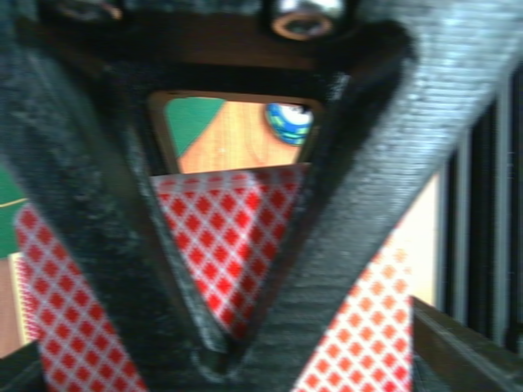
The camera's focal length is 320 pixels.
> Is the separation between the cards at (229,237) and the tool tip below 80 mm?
yes
